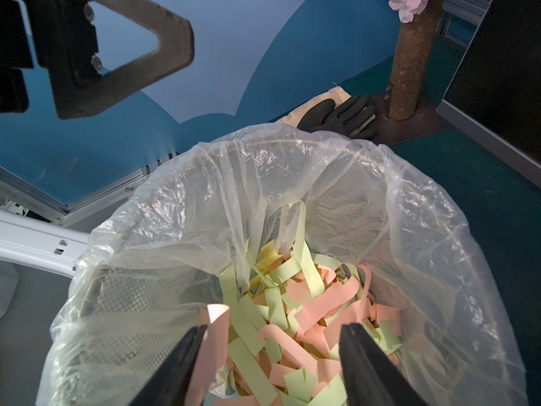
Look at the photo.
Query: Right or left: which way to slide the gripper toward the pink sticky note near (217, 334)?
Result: Left.
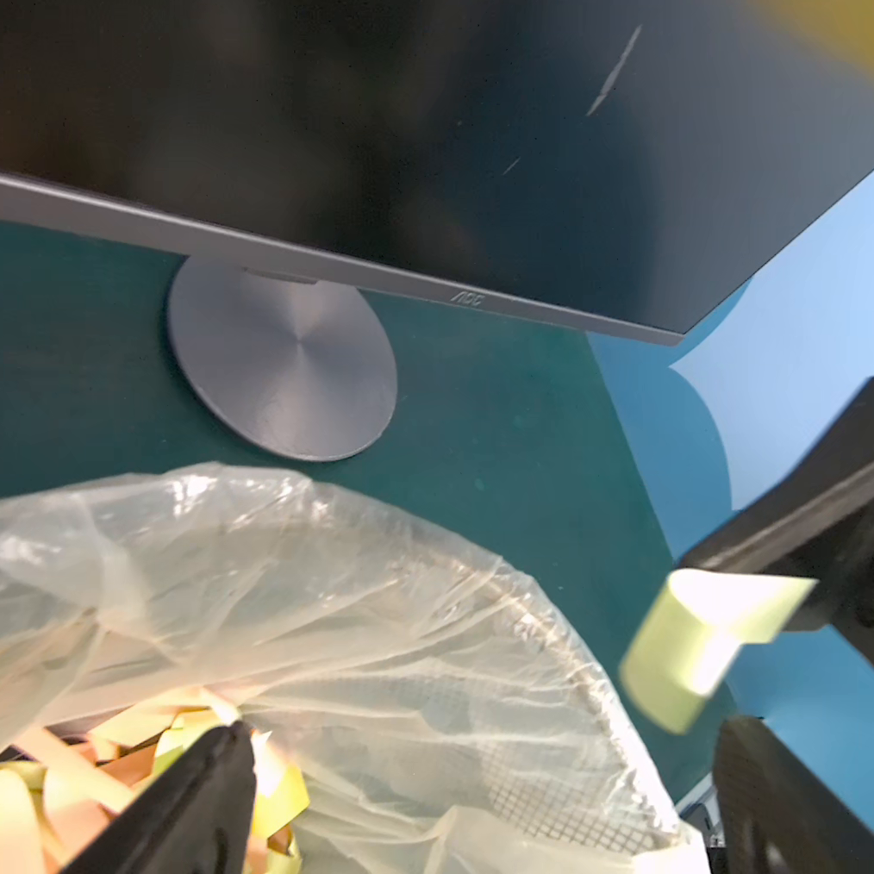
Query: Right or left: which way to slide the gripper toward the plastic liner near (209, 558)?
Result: Left.
